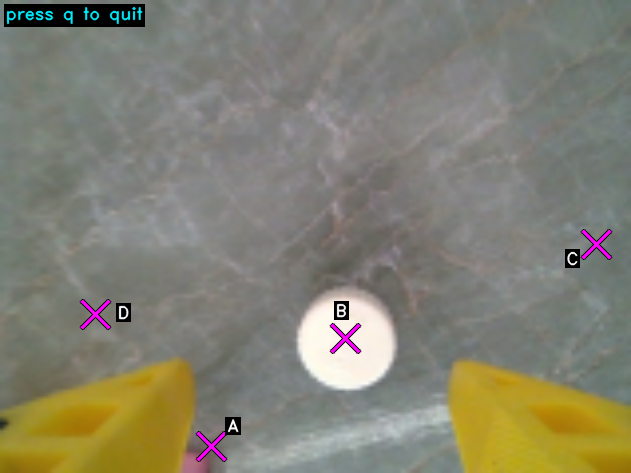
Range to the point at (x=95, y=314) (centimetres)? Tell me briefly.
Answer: Relative to the camera, the point at (x=95, y=314) sits at a depth of 19.3 cm.
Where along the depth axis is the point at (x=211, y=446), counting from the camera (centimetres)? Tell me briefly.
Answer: The camera sees the point at (x=211, y=446) at a depth of 19.2 cm.
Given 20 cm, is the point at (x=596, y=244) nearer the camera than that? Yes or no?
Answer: yes
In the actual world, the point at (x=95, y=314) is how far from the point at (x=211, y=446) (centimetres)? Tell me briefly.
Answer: From the point at (x=95, y=314) to the point at (x=211, y=446) it is 8.9 cm.
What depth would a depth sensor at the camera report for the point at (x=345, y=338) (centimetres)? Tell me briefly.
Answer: Measured from the camera, the point at (x=345, y=338) is 16.0 cm away.
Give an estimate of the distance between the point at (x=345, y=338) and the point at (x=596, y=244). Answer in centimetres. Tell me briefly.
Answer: distance from the point at (x=345, y=338) to the point at (x=596, y=244) is roughly 11.0 cm
